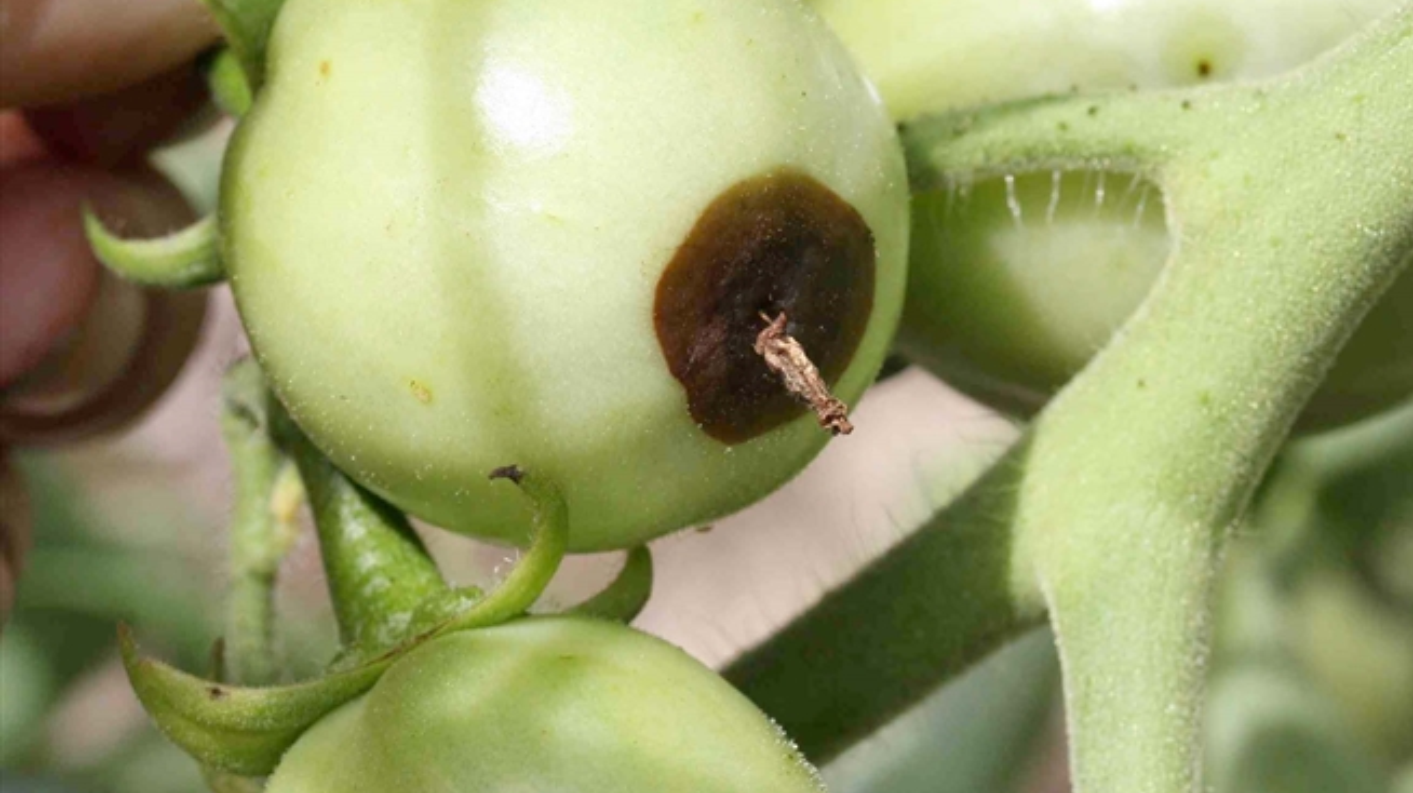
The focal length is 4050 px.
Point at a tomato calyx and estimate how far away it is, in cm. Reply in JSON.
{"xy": [370, 619], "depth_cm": 20.9}
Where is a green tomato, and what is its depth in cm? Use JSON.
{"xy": [1139, 1], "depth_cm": 22.6}
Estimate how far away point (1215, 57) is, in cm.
22.7
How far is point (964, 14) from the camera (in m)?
0.229
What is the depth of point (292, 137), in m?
0.205
